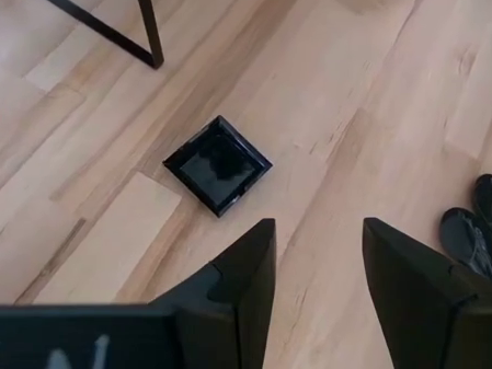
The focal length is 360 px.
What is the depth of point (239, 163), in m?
0.296
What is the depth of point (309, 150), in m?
0.322
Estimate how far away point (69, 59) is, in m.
0.297
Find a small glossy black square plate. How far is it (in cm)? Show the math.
Location: (217, 164)
Opposite edges: (192, 139), (245, 192)
Span in the image = sqrt((245 - 192)^2 + (192 - 139)^2) = 75 px
Actual span: about 6.1 cm
Distance = focal length * actual span / span in the image = 360 * 6.1 / 75 = 29.3 cm
